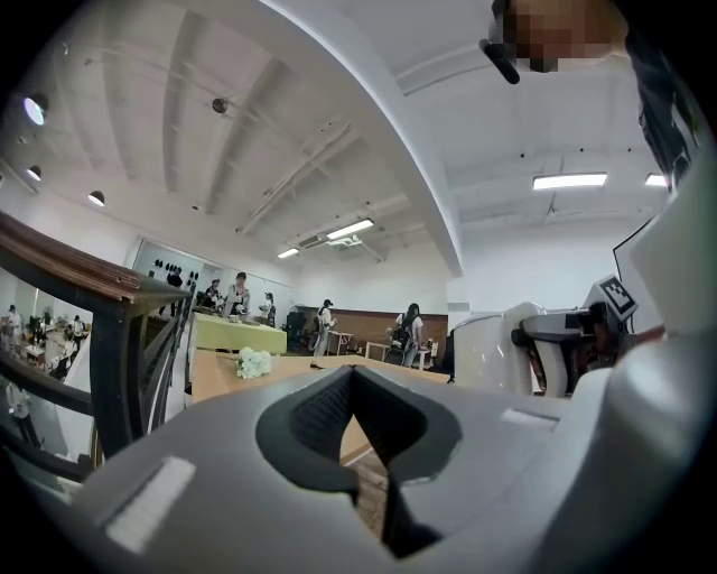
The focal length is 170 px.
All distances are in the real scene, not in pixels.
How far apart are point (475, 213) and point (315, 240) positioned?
3774 millimetres

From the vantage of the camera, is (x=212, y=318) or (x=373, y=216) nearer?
(x=212, y=318)

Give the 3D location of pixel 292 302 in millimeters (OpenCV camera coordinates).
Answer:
(-2659, 740, 6893)

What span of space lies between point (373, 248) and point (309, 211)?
2.163 metres

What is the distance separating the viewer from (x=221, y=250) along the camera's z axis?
502.0cm

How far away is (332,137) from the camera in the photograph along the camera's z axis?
2047mm

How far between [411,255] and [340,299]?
8.737ft

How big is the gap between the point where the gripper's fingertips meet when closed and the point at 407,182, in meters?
1.598

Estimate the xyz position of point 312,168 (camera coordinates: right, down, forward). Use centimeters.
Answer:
(-80.1, -213.3, 269.8)

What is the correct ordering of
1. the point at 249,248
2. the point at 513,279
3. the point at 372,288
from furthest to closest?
the point at 249,248 → the point at 372,288 → the point at 513,279

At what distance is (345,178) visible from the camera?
2.990m

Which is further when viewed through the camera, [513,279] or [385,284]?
[385,284]

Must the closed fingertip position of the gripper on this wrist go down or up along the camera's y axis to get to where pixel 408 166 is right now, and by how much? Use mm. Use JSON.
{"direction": "up", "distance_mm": 995}

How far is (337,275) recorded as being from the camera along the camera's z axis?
592.9 centimetres

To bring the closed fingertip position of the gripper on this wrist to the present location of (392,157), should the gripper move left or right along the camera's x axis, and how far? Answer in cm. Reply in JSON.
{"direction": "right", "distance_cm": 27.5}

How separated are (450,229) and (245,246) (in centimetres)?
657.0

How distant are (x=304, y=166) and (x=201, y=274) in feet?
19.545

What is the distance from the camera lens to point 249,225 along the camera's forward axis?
15.546 ft

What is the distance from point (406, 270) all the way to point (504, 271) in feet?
7.744

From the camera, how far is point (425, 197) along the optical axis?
1445 millimetres

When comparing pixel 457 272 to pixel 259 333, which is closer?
pixel 259 333

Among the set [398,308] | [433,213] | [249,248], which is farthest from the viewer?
[249,248]

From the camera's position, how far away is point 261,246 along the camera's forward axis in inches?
240.47

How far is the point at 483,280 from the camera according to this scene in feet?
10.116

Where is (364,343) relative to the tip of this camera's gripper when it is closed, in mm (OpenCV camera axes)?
(239, 1574, 4393)

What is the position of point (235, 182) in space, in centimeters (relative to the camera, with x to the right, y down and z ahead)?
(-294.4, -252.5, 326.2)

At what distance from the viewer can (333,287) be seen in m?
5.868
